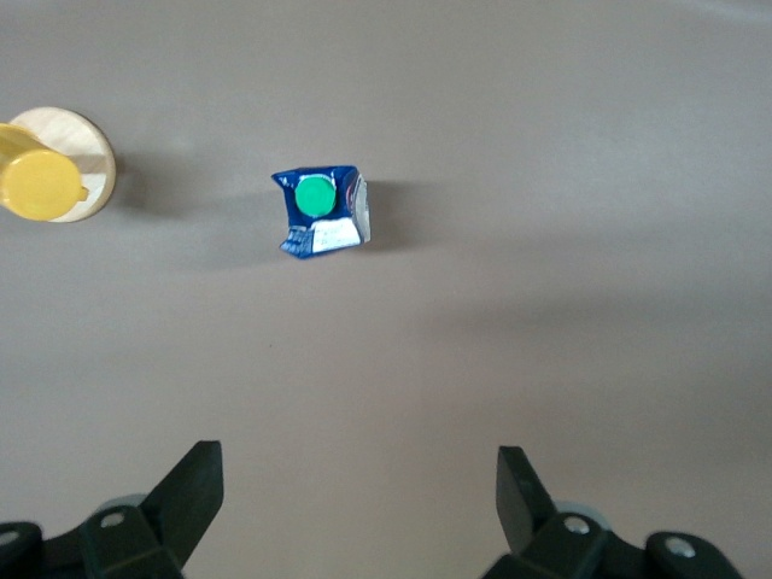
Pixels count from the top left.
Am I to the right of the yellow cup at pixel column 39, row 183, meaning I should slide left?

Yes

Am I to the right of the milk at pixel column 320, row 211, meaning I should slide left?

Yes

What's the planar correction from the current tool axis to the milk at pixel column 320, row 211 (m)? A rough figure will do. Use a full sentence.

To center the milk at pixel column 320, row 211 on the tool axis, the gripper moves 0.05 m to the left and 0.11 m up.

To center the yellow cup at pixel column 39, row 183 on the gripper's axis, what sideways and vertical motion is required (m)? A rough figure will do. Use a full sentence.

Aligning the claw with the yellow cup at pixel column 39, row 183 in the gripper's frame takes 0.30 m to the left and 0.14 m up.

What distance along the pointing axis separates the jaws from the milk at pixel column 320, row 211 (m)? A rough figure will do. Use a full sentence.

The axial distance from the jaws to the milk at pixel column 320, row 211 is 0.22 m.

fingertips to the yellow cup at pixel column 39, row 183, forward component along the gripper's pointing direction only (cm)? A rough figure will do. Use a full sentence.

For the fingertips to be even with the yellow cup at pixel column 39, row 183, the arm must advance 26 cm.

